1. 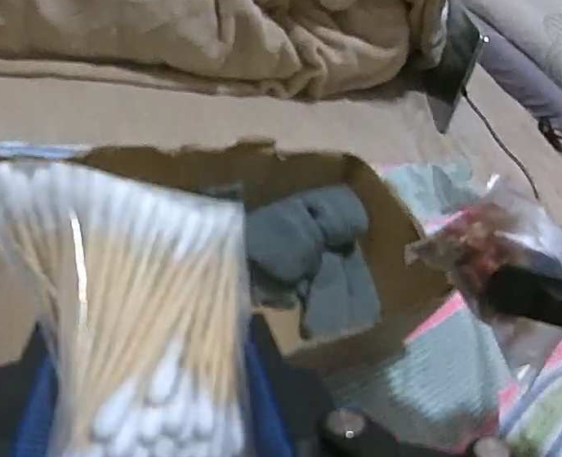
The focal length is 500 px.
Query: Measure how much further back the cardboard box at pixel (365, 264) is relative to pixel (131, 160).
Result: The cardboard box at pixel (365, 264) is farther by 100 millimetres.
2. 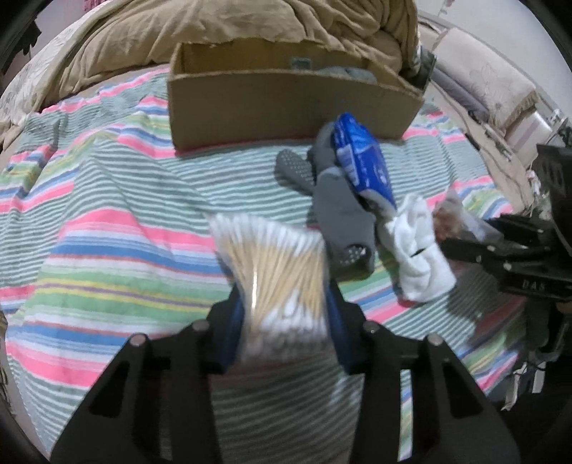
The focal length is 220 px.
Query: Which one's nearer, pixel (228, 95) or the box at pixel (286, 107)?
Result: Pixel (228, 95) is nearer.
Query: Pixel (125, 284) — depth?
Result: Close to 81 millimetres.
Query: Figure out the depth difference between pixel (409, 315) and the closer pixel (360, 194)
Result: Something like 23 millimetres.
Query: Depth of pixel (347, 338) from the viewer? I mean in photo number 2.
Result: The depth is 72 millimetres.
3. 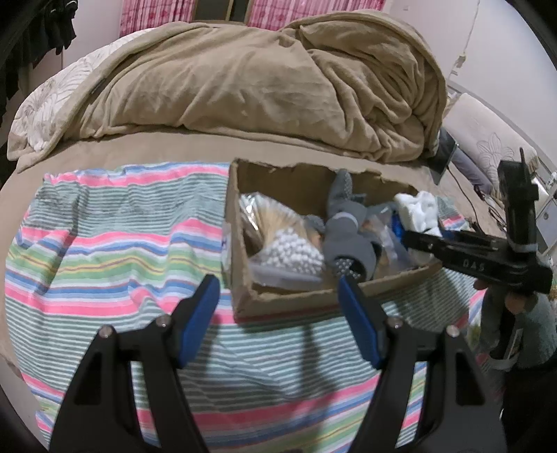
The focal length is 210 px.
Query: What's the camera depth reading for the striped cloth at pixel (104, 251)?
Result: Looks like 164 millimetres.
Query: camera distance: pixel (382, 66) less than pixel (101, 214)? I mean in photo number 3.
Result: No.
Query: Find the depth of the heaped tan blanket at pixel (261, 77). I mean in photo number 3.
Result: 329 millimetres.
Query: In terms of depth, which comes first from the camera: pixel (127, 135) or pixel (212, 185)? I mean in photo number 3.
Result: Pixel (212, 185), by the look of it.
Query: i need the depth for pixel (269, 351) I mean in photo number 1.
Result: I'd estimate 106 millimetres.
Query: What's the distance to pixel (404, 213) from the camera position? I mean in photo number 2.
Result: 156 millimetres, roughly.
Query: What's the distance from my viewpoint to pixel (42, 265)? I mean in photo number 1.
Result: That's 89 millimetres.
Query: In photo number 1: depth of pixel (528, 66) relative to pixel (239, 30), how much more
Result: I'd say 692 millimetres.
